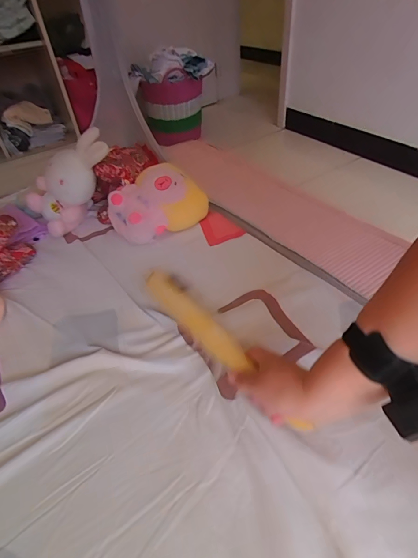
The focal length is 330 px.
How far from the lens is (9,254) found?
66.2 centimetres

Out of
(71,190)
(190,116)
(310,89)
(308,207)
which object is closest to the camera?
(71,190)

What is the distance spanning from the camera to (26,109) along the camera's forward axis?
5.259ft

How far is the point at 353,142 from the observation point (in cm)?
157.6

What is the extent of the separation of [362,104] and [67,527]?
1738mm

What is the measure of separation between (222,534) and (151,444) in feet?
0.434

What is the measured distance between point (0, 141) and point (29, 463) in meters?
1.640

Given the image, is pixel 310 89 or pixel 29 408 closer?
pixel 29 408

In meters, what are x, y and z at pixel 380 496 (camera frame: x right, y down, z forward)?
(0.196, 0.249, 0.375)

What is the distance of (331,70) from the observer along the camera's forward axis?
151.7 cm

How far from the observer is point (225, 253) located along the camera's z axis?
0.685 metres

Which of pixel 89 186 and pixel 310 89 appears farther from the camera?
pixel 310 89

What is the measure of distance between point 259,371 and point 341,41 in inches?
63.70

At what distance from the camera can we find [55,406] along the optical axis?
0.480m

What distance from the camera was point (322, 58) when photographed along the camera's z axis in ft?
4.991

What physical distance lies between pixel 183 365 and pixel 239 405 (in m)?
0.108

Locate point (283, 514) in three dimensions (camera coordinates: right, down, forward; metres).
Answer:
(0.083, 0.262, 0.364)

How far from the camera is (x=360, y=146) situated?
5.125ft

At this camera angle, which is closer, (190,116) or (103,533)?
(103,533)

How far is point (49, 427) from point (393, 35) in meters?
1.630

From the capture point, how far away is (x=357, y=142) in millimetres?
1563

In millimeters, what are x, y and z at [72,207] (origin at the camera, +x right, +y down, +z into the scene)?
(-307, -161, 741)

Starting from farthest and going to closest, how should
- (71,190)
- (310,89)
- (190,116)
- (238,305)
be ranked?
(190,116)
(310,89)
(71,190)
(238,305)
